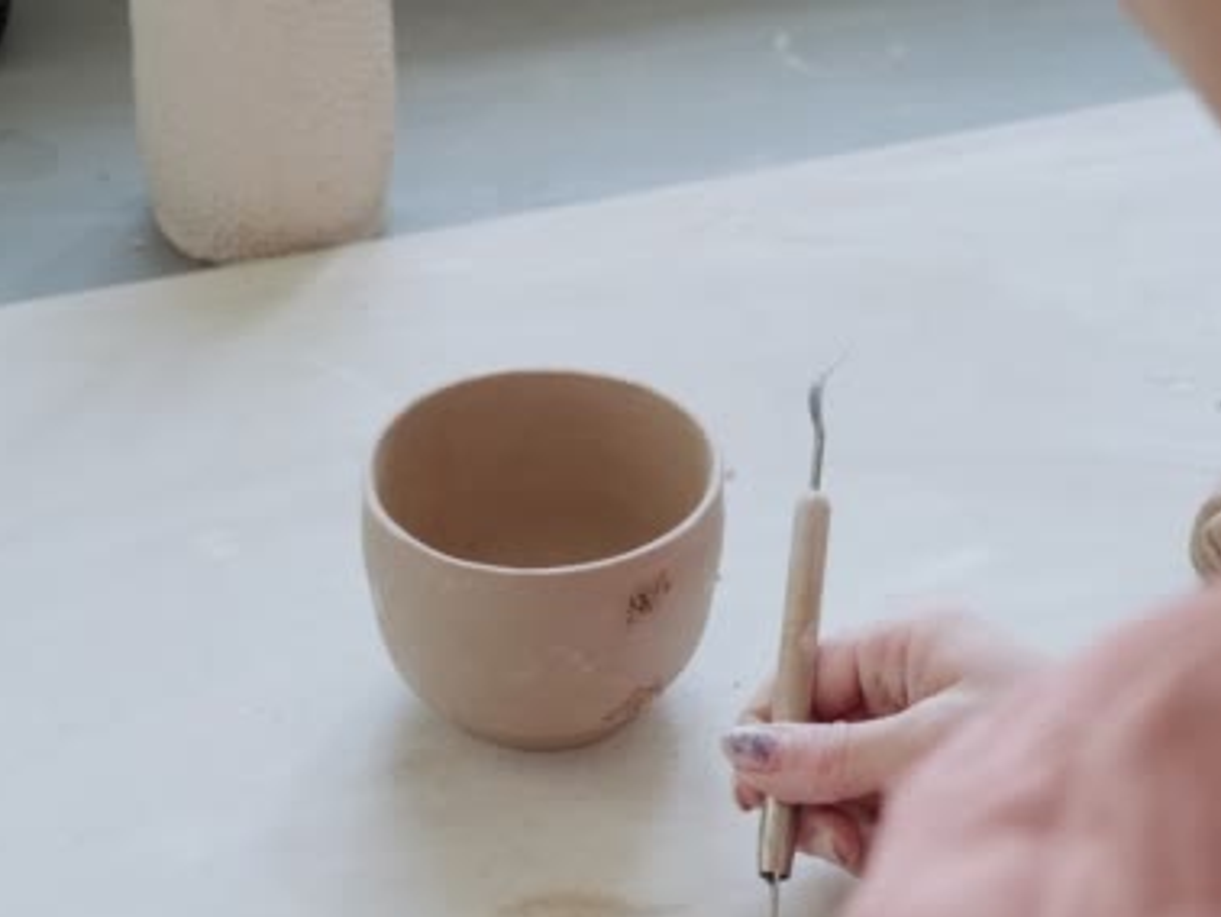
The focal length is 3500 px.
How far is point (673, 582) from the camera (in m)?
0.890
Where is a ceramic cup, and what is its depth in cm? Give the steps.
Pixel: (544, 550)
Edges: (508, 744), (576, 372)
Size in pixels = sqrt((576 - 508)^2 + (744 - 372)^2) = 378 px
Physical size ≈ 9.8 cm
Depth = focal length * physical size / size in pixels = 3500 * 9.8 / 378 = 90.7 cm
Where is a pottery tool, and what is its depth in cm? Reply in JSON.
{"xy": [796, 657], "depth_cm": 89.8}
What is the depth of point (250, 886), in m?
0.879
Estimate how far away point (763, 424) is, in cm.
104.3
